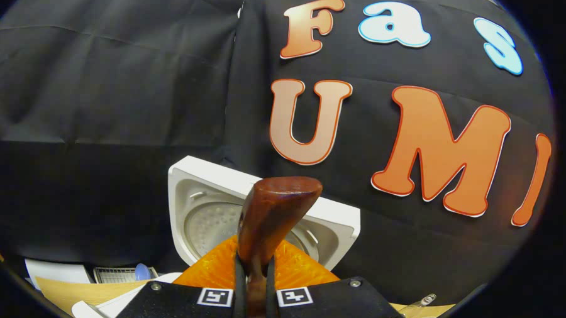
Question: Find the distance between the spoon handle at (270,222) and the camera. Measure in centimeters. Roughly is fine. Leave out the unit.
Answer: 8

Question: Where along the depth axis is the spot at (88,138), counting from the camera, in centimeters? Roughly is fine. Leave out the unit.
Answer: 46

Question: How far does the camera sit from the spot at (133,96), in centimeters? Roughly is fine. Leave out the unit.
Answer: 54

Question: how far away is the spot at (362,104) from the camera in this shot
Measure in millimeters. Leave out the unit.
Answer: 504

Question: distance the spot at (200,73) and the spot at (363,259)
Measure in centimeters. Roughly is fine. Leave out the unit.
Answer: 94

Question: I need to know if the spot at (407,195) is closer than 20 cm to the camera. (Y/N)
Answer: N

